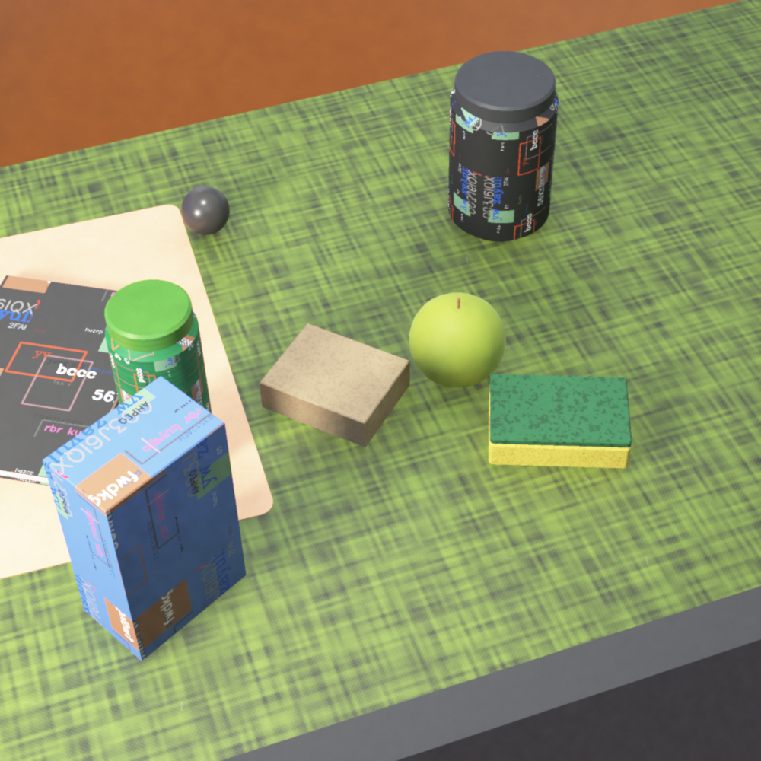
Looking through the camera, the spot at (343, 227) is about 1233 mm away.
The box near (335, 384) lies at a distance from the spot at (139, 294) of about 175 mm.
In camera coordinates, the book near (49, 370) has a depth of 1111 mm.
